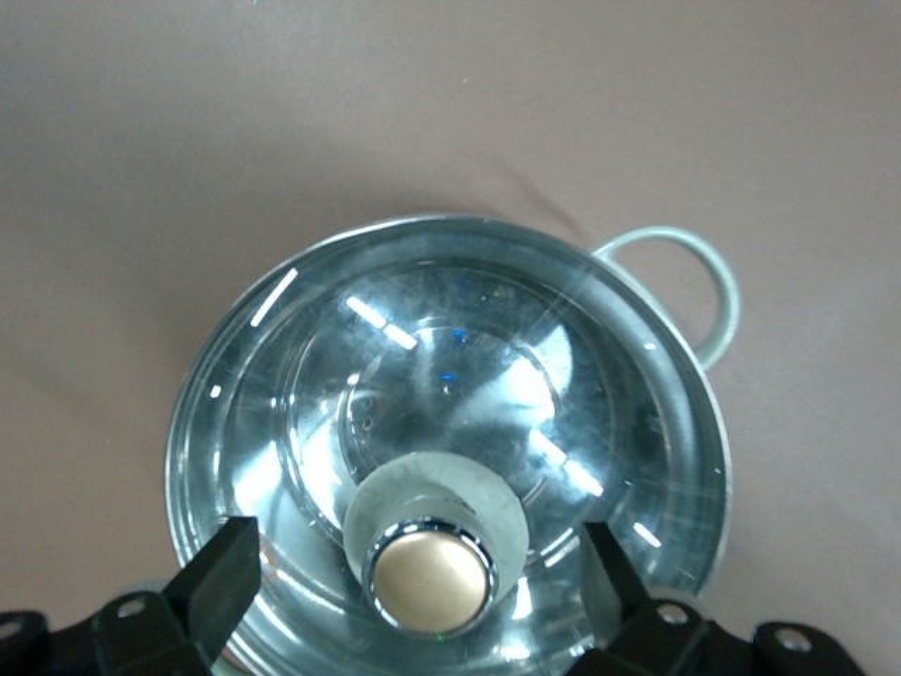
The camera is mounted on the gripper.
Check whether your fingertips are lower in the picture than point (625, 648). No.
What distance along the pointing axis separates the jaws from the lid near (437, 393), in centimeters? 17.8 cm forward.
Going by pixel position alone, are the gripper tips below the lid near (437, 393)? Yes.
